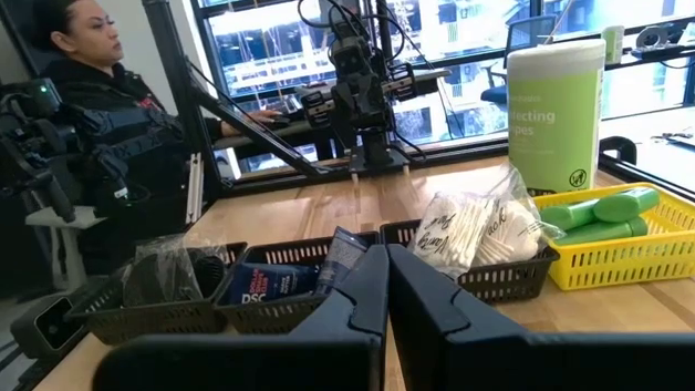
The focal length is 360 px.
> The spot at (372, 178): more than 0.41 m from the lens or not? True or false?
true
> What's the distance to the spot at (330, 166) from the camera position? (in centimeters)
roughly 80.9 cm
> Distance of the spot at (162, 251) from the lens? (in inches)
roughly 16.5 in
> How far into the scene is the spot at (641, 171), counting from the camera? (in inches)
roughly 20.6 in
